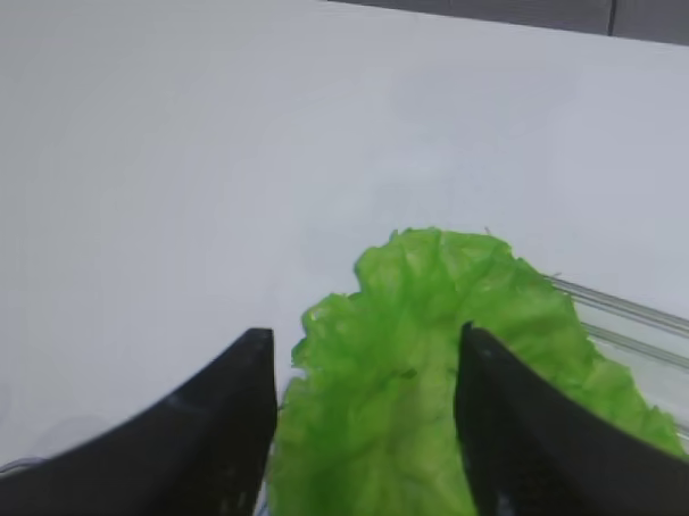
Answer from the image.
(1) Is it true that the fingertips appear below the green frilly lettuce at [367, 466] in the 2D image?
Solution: No.
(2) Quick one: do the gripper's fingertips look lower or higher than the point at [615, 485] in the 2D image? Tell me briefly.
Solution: In the 2D image, the gripper's fingertips appear higher than the point at [615, 485].
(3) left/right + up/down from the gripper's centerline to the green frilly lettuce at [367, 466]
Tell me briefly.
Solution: Jog 0.1 cm to the right and 4.1 cm down.
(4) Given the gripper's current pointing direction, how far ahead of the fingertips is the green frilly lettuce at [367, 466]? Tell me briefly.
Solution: Estimated 1.5 cm.
